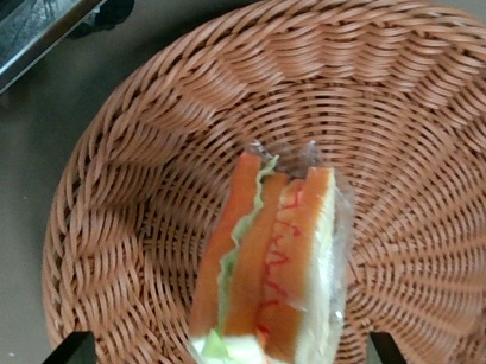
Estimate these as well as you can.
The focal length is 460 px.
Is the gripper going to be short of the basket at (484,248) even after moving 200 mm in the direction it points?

no

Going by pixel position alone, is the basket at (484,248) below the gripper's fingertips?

no

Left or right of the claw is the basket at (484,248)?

right

